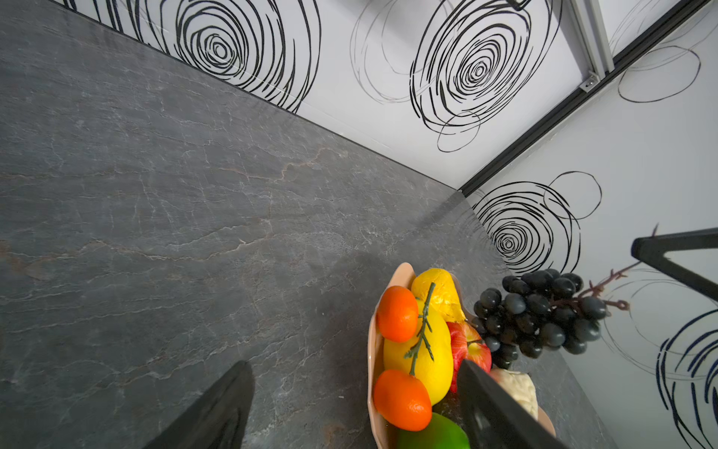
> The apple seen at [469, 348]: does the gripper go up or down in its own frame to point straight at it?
Move the gripper down.
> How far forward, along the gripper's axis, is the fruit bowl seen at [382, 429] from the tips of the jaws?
The fruit bowl seen at [382, 429]: 3.9cm.
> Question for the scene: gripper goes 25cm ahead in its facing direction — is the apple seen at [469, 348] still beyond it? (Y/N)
N.
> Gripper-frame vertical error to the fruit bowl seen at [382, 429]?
Offset is 11.4cm down.
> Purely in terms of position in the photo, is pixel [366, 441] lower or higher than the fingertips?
Pixel [366, 441] is lower in the photo.
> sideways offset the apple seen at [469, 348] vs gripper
11.4cm to the right, roughly.
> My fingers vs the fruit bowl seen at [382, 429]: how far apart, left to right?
Looks like 2.0cm to the right.
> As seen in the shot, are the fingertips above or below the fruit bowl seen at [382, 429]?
In the shot, the fingertips are above the fruit bowl seen at [382, 429].
